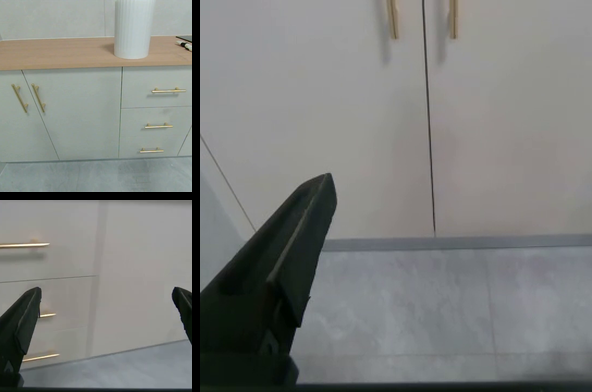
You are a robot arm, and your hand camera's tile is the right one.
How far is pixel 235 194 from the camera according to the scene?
784 mm

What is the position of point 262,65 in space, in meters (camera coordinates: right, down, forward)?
(-0.206, -0.204, 0.583)

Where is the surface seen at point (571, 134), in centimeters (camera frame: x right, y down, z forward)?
(32.9, -11.6, 62.3)

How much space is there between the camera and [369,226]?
0.843 meters

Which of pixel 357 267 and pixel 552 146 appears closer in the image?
pixel 552 146

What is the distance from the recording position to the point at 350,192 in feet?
2.509

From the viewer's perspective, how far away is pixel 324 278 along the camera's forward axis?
3.118 ft

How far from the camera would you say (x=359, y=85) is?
59.3 centimetres

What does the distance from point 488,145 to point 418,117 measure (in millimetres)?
144

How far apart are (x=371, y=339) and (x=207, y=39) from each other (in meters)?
0.664

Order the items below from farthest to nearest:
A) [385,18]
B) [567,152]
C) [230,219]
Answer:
[230,219], [567,152], [385,18]

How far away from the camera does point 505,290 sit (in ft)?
2.818

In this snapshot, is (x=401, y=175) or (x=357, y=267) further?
(x=357, y=267)

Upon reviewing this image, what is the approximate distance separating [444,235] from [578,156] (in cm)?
35.8

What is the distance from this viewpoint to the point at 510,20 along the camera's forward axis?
1.637 ft

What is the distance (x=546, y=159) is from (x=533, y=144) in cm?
5.2

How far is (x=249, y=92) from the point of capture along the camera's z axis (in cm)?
61.6

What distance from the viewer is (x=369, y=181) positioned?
2.427ft

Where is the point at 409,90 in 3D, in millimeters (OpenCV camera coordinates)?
(24, -177, 592)

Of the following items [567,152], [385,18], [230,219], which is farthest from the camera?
[230,219]

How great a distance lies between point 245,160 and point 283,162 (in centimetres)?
7.1

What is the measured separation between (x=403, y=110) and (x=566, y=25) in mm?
290

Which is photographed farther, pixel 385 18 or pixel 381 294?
pixel 381 294
